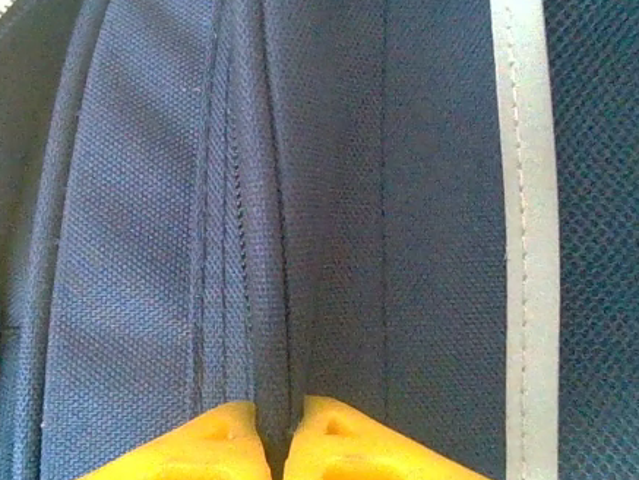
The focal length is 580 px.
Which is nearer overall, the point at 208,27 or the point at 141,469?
the point at 141,469

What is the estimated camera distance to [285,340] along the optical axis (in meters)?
0.085

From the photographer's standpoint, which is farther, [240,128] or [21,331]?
[21,331]

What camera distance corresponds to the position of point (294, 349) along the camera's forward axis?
0.086 m

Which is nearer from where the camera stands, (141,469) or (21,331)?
(141,469)

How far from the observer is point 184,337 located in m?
0.099

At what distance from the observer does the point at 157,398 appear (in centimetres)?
10.0

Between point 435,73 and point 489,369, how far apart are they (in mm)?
52

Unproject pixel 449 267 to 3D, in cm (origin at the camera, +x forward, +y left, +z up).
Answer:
(10.2, -2.2, -0.5)

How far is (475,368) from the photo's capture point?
10.2 centimetres

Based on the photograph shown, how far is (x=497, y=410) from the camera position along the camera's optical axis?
0.102 m

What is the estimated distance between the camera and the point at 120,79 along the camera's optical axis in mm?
104

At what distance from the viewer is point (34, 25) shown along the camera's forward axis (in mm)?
107

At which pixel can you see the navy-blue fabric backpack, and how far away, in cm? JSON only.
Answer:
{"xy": [163, 157], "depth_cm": 10.1}

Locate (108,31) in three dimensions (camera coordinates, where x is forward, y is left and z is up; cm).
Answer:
(10.6, 4.0, 4.0)

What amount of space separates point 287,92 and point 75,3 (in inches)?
2.09
